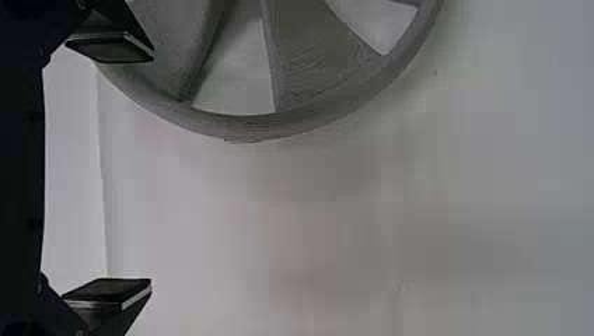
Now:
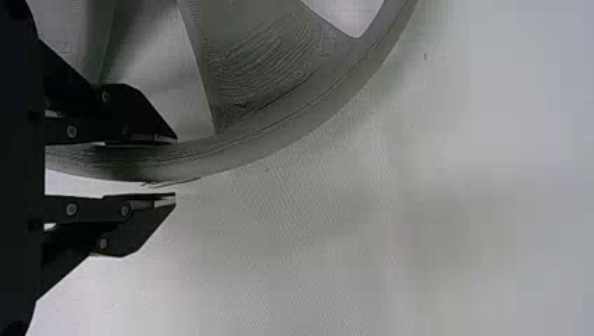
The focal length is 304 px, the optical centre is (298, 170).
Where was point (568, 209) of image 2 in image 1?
[533, 204]
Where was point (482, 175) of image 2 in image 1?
[468, 168]
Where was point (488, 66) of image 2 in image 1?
[487, 86]
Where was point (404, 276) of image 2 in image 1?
[395, 233]
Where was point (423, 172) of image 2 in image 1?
[422, 160]
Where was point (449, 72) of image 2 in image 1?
[454, 86]
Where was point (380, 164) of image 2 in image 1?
[390, 149]
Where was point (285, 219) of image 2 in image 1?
[315, 178]
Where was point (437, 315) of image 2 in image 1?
[416, 265]
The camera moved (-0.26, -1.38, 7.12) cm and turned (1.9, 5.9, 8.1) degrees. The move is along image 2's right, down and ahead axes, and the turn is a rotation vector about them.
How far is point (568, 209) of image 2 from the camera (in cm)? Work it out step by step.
In image 1: (533, 204)
Lens distortion: small
Without the rotation = (533, 204) rotated by (-1.9, -5.9, -8.1) degrees = (490, 182)
Shift in x = 490 - 568 = -78 px
Pixels from centre = 490 - 298 = 192 px
Depth = (focal length * move right - pixels from centre * move ahead) / shift = (304 * (-0.26) - 192 * 7.12) / (-78) = (-79.04 - 1367.04) / (-78) = -1446.08 / (-78) = 18.5 cm
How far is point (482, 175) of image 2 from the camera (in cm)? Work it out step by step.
In image 1: (468, 168)
Lens distortion: small
Without the rotation = (468, 168) rotated by (-1.9, -5.9, -8.1) degrees = (428, 157)
Shift in x = 428 - 482 = -54 px
Pixels from centre = 428 - 298 = 130 px
Depth = (focal length * move right - pixels from centre * move ahead) / shift = (304 * (-0.26) - 130 * 7.12) / (-54) = (-79.04 - 925.6) / (-54) = -1004.64 / (-54) = 18.6 cm
